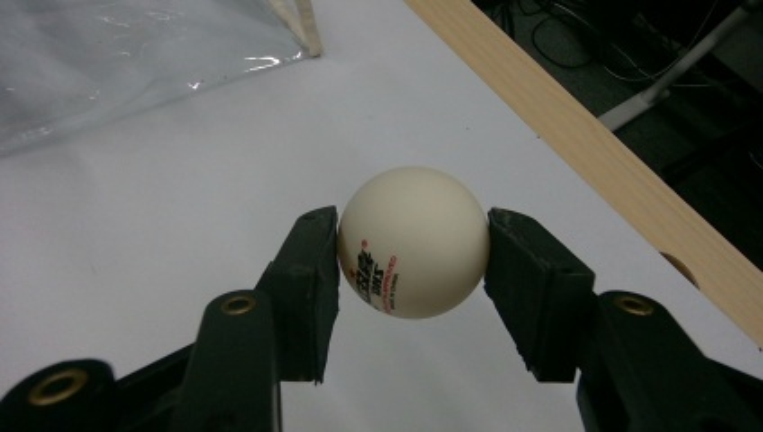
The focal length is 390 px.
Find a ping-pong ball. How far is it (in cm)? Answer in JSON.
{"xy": [414, 242], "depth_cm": 8.2}
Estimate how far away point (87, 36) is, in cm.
26.2
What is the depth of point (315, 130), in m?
0.265
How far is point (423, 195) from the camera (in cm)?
8.6
